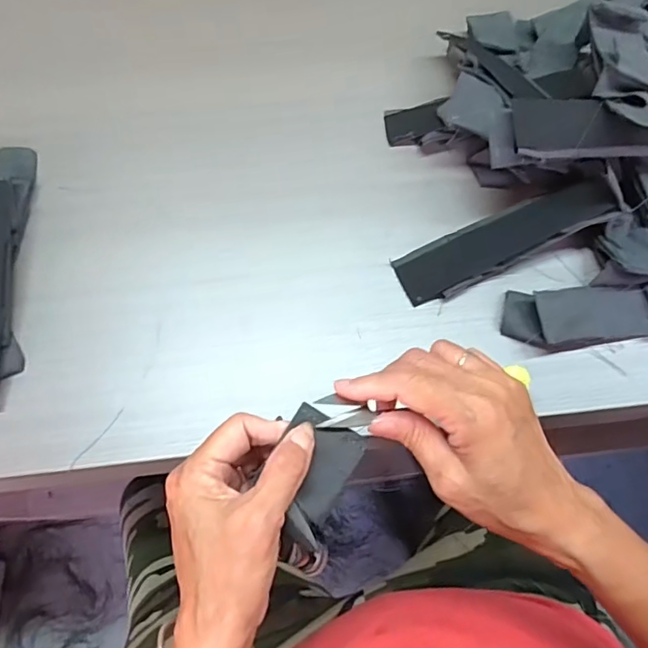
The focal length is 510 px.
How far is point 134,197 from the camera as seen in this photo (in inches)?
19.48

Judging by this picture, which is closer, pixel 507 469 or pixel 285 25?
pixel 507 469

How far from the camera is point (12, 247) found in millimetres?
444

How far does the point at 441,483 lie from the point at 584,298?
235 mm

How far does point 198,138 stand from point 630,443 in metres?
1.02

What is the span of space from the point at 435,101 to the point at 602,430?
87.3 cm

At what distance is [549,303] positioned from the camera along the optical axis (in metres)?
0.40

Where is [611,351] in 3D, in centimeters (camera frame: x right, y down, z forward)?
(23.9, 2.2, 40.9)

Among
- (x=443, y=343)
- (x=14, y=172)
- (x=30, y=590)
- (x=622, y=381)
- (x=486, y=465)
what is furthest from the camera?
(x=30, y=590)

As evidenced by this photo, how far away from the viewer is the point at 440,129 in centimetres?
46.0

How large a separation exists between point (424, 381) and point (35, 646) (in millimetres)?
1095

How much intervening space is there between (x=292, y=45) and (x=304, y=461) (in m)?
0.41

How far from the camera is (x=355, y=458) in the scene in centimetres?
29.4

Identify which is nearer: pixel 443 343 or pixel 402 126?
pixel 443 343

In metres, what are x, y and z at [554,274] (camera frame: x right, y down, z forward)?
(0.203, -0.044, 0.435)

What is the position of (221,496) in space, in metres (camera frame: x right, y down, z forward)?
(-0.052, 0.087, 0.269)

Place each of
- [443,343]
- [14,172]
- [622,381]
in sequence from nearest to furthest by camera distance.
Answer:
[443,343]
[622,381]
[14,172]

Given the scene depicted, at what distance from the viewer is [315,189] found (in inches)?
20.04

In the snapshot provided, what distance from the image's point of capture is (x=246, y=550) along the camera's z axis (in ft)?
0.81

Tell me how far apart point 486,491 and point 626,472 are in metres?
0.99

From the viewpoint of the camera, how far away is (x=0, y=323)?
420 mm

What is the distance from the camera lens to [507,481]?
25.4cm

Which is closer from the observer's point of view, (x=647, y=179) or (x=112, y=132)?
(x=647, y=179)
